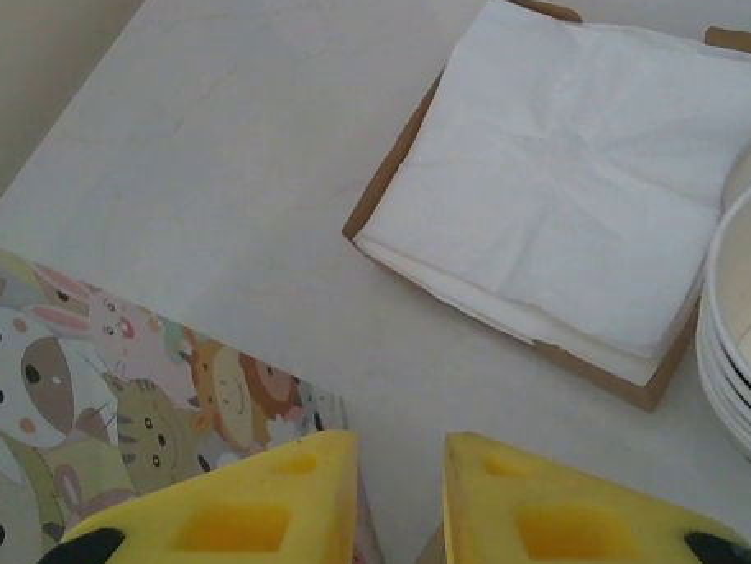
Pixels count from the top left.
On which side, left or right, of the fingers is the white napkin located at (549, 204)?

right

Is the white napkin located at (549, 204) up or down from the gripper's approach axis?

down

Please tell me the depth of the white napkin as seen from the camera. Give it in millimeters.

383 mm

